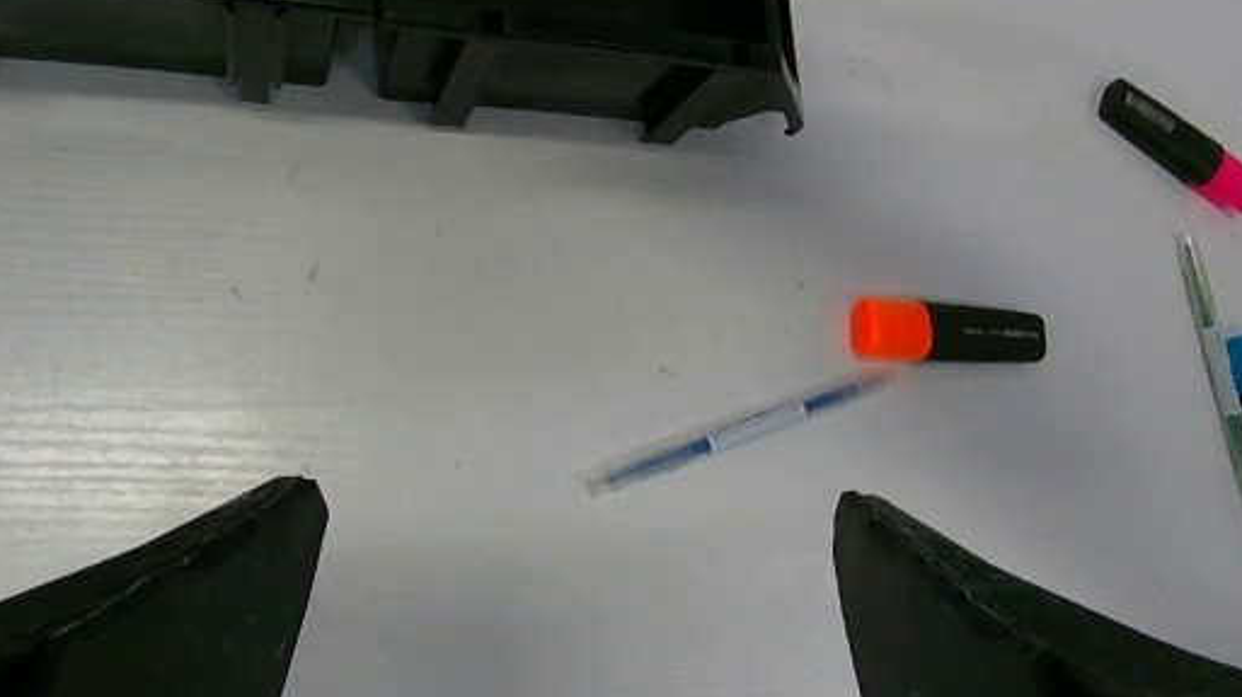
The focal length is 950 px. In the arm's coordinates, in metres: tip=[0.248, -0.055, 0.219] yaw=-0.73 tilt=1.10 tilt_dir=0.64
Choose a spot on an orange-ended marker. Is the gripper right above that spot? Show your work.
Orange-ended marker: at (892, 330)
Spot straight below the gripper: (382, 545)
Error right in the image ≈ 0.211 m
Error up in the image ≈ 0.097 m
Image right, in the arm's axes = (cos(yaw), sin(yaw)) = (cos(-0.73), sin(-0.73)) = (0.745, -0.667)
Image up, in the arm's axes = (-sin(yaw), cos(yaw)) = (0.667, 0.745)
Move = error right × image right + error up × image up = 0.211 × (0.745, -0.667) + 0.097 × (0.667, 0.745) = (0.222, -0.068) m
Goal = tip + move = (0.248, -0.055) + (0.222, -0.068) = (0.470, -0.123) m
Length of the move = √(0.222² + (-0.068)²) = 0.232 m
Lined up (within 0.02 m)? 0.232 ≥ 0.02, so no
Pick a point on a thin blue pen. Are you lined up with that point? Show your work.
Thin blue pen: at (773, 417)
Spot straight below the gripper: (382, 545)
Error right in the image ≈ 0.161 m
Error up in the image ≈ 0.057 m
Image right, in the arm's axes = (cos(yaw), sin(yaw)) = (cos(-0.73), sin(-0.73)) = (0.745, -0.667)
Image up, in the arm's axes = (-sin(yaw), cos(yaw)) = (0.667, 0.745)
Move = error right × image right + error up × image up = 0.161 × (0.745, -0.667) + 0.057 × (0.667, 0.745) = (0.158, -0.065) m
Goal = tip + move = (0.248, -0.055) + (0.158, -0.065) = (0.406, -0.120) m
Length of the move = √(0.158² + (-0.065)²) = 0.171 m
Lined up (within 0.02 m)? 0.171 ≥ 0.02, so no
